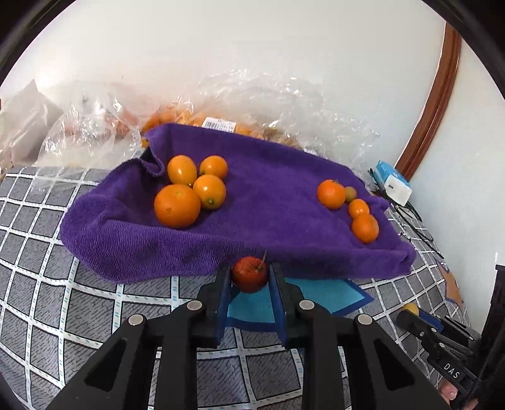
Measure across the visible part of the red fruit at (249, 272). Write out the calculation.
True size ≈ 2.3 cm
Endpoints: (248, 256), (251, 293)
Apparent size = √((251 - 248)² + (293 - 256)²) = 37 px
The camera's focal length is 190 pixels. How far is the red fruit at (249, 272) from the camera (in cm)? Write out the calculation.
Depth = focal length × true size / apparent size = 190 × 2.3 / 37 = 11.8 cm
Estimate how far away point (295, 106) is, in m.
0.355
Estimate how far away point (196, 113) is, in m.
0.304
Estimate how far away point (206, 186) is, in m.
0.172
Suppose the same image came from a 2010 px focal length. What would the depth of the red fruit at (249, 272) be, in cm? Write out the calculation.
Depth = focal length × true size / apparent size = 2010 × 2.3 / 37 = 124.9 cm
